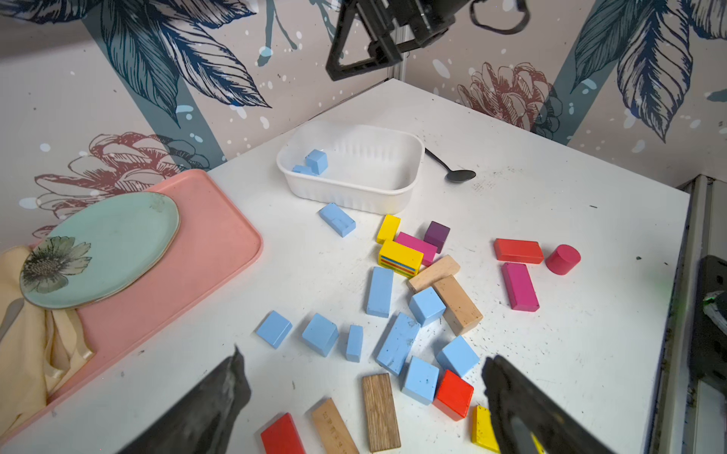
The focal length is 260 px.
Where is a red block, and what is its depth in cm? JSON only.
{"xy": [454, 394], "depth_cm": 25.2}
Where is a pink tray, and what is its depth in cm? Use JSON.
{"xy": [188, 266], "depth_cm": 37.5}
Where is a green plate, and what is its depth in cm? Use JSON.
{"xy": [105, 247], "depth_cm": 38.8}
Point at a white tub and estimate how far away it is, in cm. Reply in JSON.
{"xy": [350, 195], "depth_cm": 41.9}
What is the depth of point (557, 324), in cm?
32.2
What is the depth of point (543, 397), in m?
0.071
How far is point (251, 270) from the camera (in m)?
0.375
